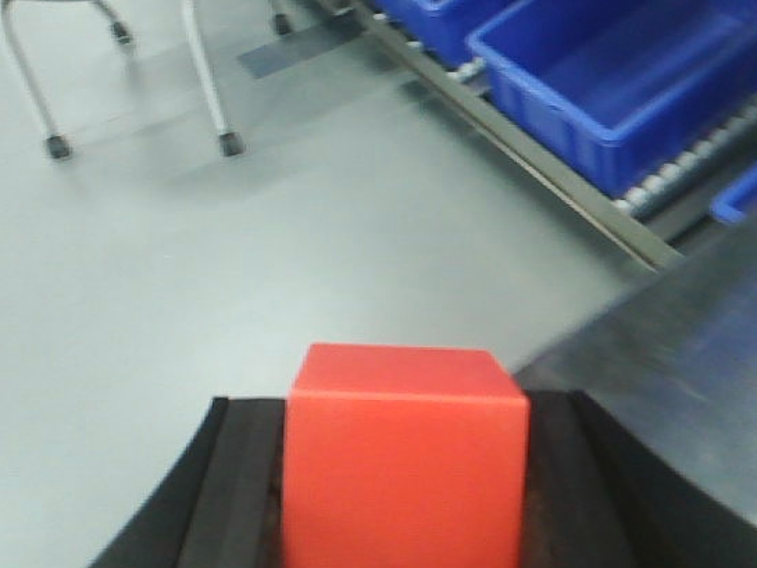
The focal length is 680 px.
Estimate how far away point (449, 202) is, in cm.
134.0
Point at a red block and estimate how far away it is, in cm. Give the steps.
Location: (404, 461)
Opposite edges: (283, 476), (522, 486)
Apparent size = sqrt((522 - 283)^2 + (486 - 476)^2) = 239 px
Actual size: about 3.3 cm
Distance = focal length * actual size / apparent size = 680 * 3.3 / 239 = 9.4 cm
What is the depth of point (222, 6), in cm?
204.7
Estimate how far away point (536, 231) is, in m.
1.260
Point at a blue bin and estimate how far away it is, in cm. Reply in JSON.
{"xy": [634, 52], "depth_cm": 125.0}
